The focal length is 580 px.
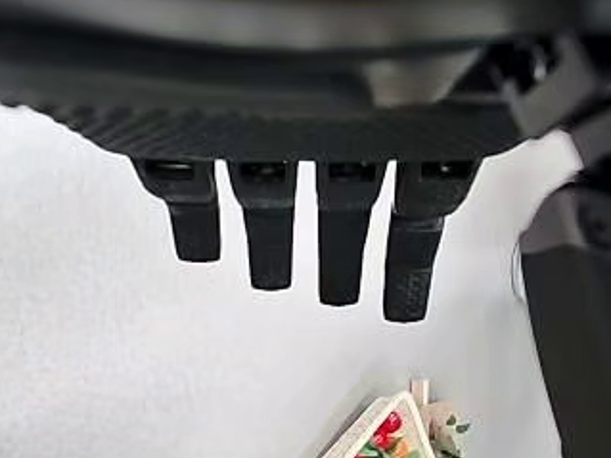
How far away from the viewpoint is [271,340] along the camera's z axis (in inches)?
35.19

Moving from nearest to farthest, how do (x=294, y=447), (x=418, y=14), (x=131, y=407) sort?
(x=418, y=14) < (x=131, y=407) < (x=294, y=447)

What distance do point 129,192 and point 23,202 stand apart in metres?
0.13

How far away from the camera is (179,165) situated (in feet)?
0.38

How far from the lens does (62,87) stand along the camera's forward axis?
67mm

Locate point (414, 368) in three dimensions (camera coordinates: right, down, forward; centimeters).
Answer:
(24.2, 30.7, 124.5)

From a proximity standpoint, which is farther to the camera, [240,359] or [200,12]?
[240,359]

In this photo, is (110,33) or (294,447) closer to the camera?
(110,33)

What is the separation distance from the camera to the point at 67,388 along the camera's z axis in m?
0.63

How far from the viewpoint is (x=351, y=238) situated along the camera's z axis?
14.8 centimetres

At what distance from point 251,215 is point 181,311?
0.64 metres

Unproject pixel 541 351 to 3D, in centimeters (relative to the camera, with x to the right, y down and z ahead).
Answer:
(3.7, 1.9, 8.9)

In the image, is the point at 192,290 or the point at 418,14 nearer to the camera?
the point at 418,14

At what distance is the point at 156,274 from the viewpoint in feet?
2.42

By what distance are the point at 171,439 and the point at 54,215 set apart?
0.32 meters

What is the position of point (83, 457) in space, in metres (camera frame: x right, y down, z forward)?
(-0.258, 0.262, 0.633)

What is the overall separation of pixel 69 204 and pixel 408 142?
0.63 meters

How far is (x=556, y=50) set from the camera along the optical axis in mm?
65

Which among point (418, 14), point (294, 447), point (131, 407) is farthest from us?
point (294, 447)

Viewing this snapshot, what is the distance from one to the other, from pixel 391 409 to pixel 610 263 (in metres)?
1.04

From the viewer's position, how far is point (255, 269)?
166mm

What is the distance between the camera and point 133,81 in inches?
2.57
